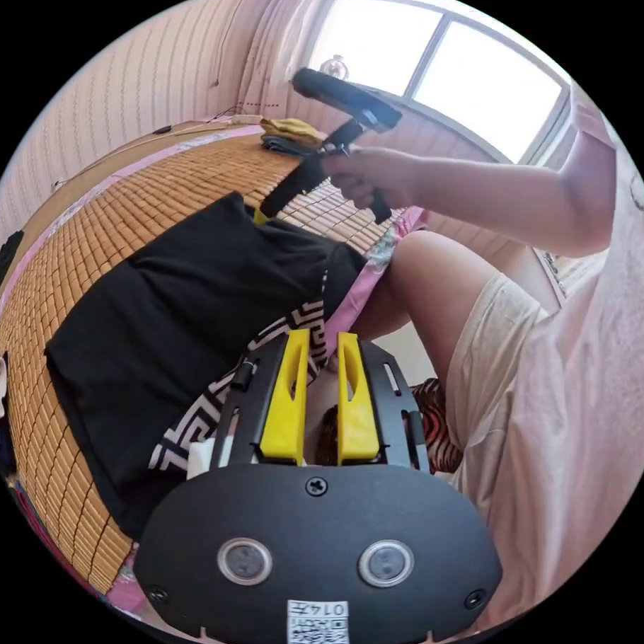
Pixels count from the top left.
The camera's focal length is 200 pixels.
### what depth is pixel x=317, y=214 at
352 millimeters.

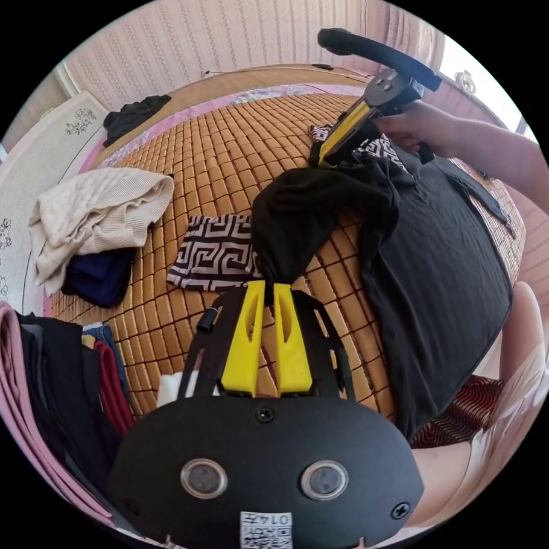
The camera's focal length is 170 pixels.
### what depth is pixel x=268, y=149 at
268 millimeters.

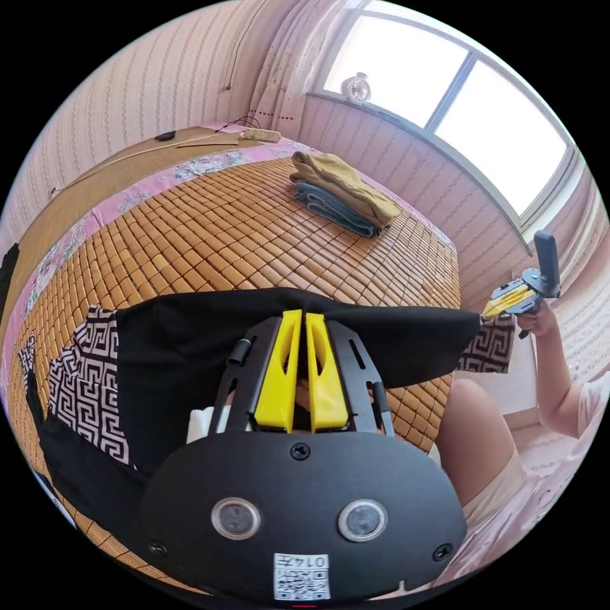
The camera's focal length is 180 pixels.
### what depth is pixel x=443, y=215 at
936 millimeters.

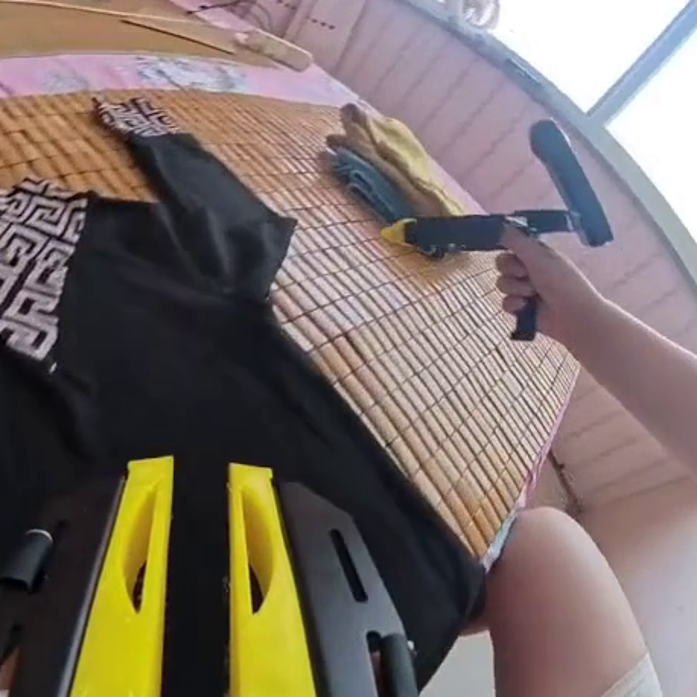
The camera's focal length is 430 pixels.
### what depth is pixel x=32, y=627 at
48 millimeters.

